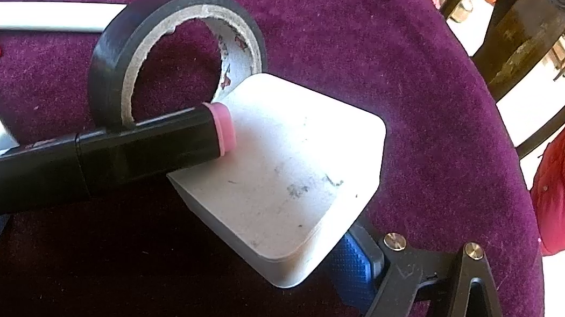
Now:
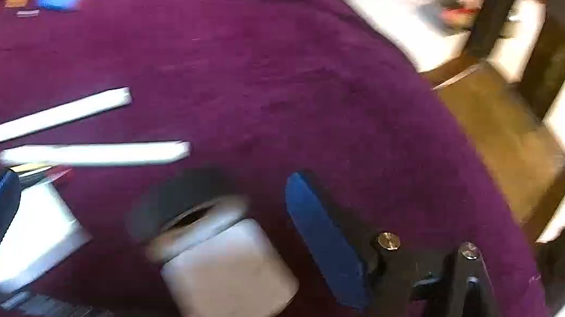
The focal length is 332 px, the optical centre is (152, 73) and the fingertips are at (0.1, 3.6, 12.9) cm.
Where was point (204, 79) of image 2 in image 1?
out of view
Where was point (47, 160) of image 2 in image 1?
out of view
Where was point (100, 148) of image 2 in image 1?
[47, 6]
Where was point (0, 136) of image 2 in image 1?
out of view
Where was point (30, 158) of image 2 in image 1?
out of view
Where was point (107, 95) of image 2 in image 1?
out of view
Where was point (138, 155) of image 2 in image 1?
[99, 19]
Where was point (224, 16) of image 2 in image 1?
out of view
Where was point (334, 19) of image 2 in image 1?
out of view
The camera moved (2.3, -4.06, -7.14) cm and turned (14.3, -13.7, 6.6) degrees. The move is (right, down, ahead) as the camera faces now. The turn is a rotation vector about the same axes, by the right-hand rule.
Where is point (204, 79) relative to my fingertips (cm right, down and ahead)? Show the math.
In image 1: out of view, so can't triangulate
Depth by eye ≈ 27.1 cm
Right of the camera = (x − centre x) × depth / focal length = (204 − 152) × 27.1 / 332 = 4.2 cm
Down from the camera = (y − centre y) × depth / focal length = (79 − 73) × 27.1 / 332 = 0.5 cm
From the fingertips = (right, down, depth) − fingertips = (4.2, 0.5, 27.1) − (0.1, 3.6, 12.9) = (4.1, -3.1, 14.2) cm
Would closing now pinch that exact spot? no
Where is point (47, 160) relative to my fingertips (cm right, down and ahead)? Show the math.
In image 1: out of view, so can't triangulate
Depth by eye ≈ 21.7 cm
Right of the camera ≈ -7.4 cm
Down from the camera ≈ 6.0 cm
From the fingertips = (right, down, depth) − fingertips = (-7.4, 6.0, 21.7) − (0.1, 3.6, 12.9) = (-7.5, 2.4, 8.8) cm
Would closing now pinch that exact spot? no
